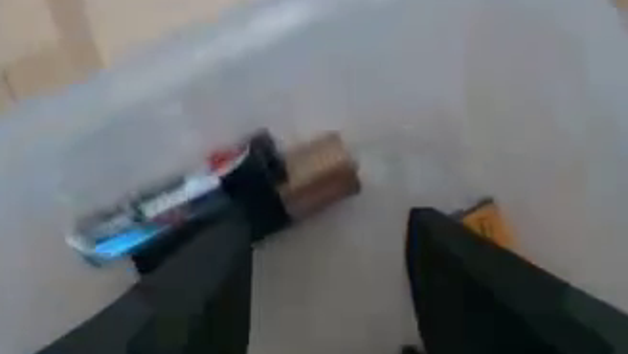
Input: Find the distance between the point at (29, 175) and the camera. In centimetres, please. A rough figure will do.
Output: Estimated at 13 cm.
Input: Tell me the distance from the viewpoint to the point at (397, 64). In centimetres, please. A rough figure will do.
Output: Roughly 13 cm.
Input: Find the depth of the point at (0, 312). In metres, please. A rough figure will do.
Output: That's 0.13 m.
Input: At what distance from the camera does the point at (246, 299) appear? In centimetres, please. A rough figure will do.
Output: 9 cm from the camera.
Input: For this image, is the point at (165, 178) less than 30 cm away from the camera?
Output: Yes
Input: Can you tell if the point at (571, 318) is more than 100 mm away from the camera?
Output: No
